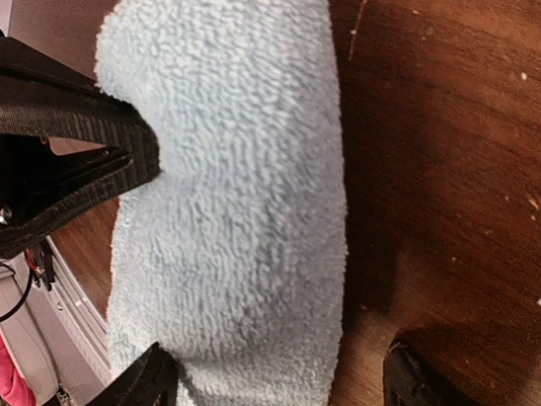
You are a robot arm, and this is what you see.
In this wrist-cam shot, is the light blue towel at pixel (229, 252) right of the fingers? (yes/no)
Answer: no
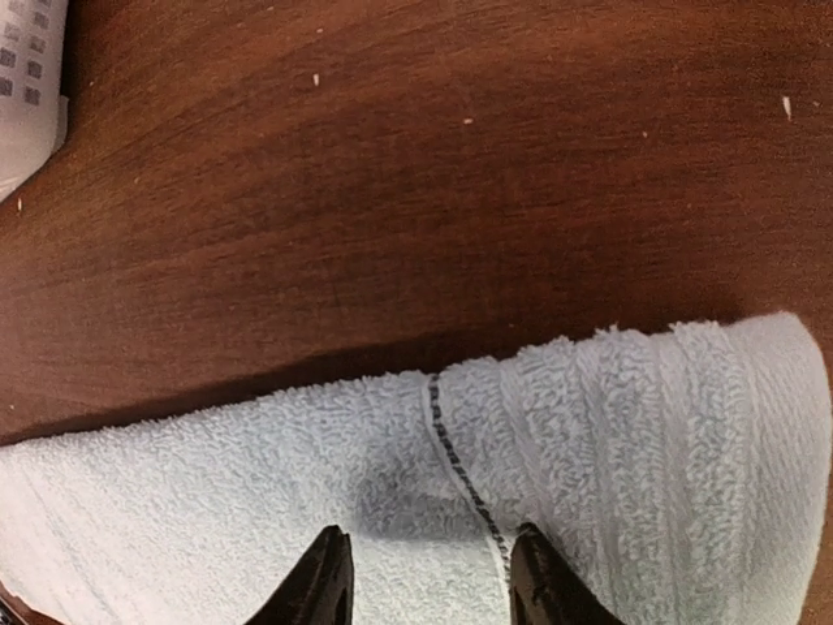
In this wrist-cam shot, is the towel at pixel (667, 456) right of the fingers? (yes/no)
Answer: yes
